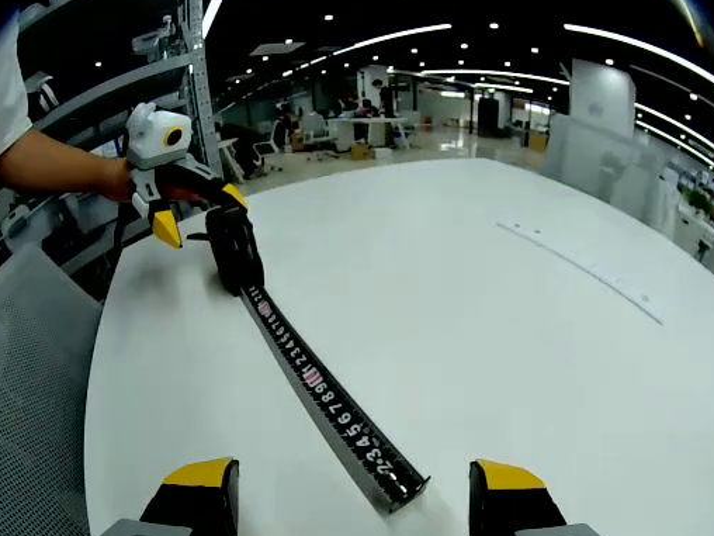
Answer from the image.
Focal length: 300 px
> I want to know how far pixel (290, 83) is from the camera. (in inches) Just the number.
196
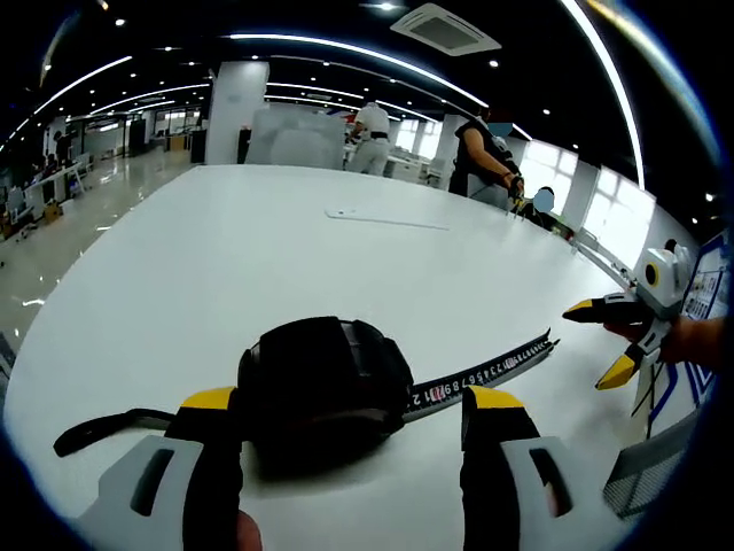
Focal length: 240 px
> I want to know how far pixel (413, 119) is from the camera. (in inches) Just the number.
215
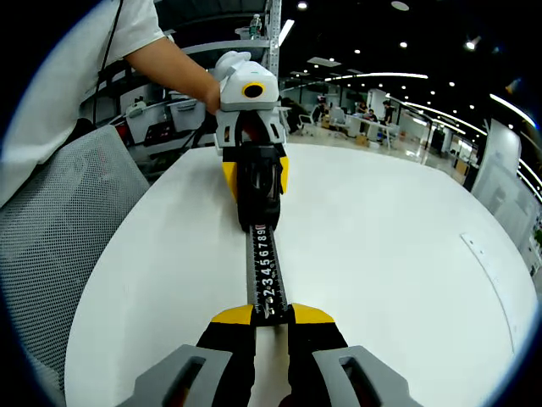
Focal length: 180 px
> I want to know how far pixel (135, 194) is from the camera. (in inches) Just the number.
10
